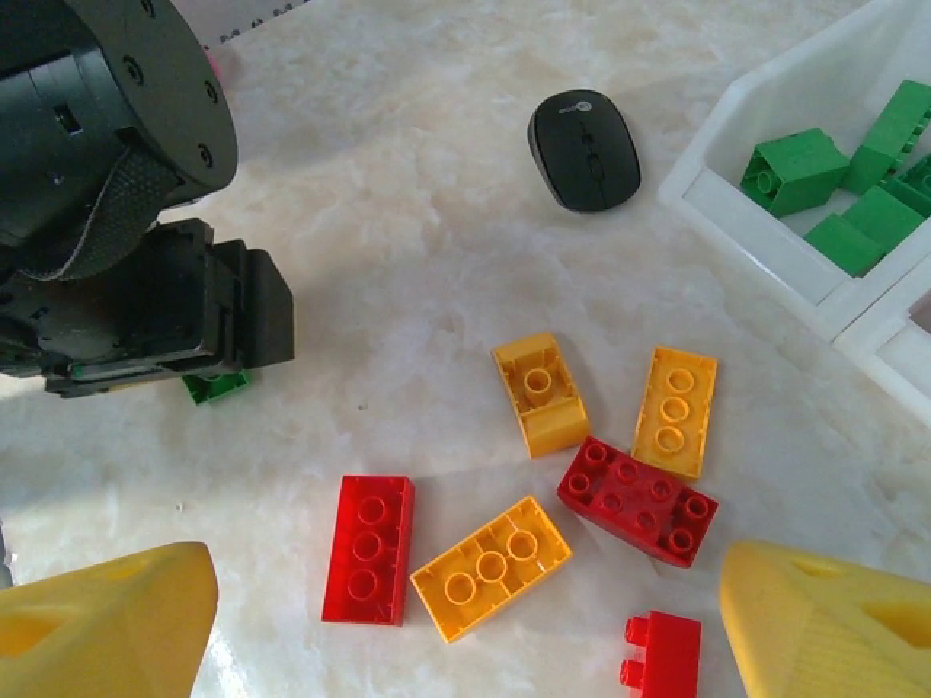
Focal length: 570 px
Prompt: After swapping the positions of the black mouse and the red lego located at [367, 582] in an editor, which side of the black mouse is the red lego located at [367, 582] on, right or left?
Response: Right.

Prompt: Sliding the black mouse toward the small green brick located at [793, 173]? Push it left or right, as the camera sees it?
Response: Right.

Prompt: Scrolling through this picture from its lower end, which of the red lego located at [367, 582] or the black mouse do you come across first?
Response: The red lego.

